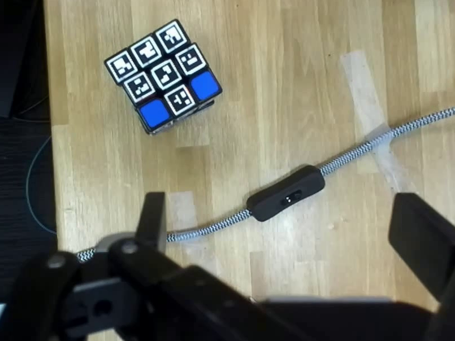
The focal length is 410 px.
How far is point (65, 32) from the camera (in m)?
0.313
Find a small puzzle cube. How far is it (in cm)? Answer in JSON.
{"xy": [159, 69], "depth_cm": 26.2}
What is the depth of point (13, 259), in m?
1.039
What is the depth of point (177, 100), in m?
0.263
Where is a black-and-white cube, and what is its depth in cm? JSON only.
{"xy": [138, 86], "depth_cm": 26.1}
